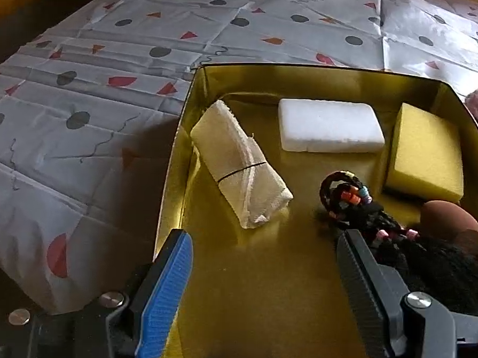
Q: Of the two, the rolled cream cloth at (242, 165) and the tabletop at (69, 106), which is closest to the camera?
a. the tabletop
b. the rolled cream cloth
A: b
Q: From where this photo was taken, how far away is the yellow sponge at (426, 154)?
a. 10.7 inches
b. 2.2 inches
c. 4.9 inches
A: a
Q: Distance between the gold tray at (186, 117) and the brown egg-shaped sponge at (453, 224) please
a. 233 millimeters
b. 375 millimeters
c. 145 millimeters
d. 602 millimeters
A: a
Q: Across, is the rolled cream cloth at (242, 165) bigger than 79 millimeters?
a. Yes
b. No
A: b
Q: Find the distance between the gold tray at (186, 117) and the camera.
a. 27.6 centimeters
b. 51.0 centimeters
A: a
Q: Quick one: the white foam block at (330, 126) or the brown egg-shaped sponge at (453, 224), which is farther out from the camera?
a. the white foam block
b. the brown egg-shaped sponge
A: a
